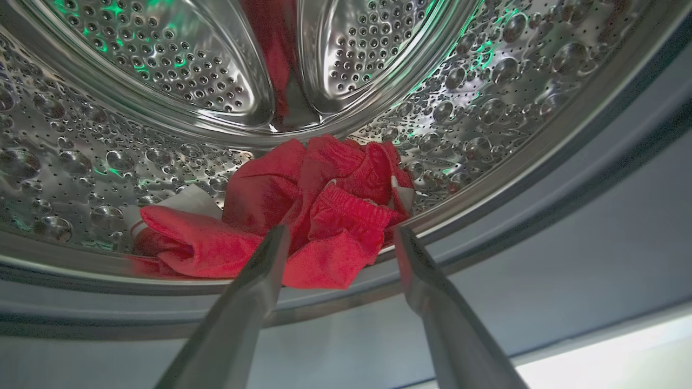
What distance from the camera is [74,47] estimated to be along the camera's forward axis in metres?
0.235

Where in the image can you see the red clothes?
(270, 211)

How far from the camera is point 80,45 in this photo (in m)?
0.235

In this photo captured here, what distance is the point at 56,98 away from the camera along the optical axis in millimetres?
236

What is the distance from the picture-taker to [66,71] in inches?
9.36
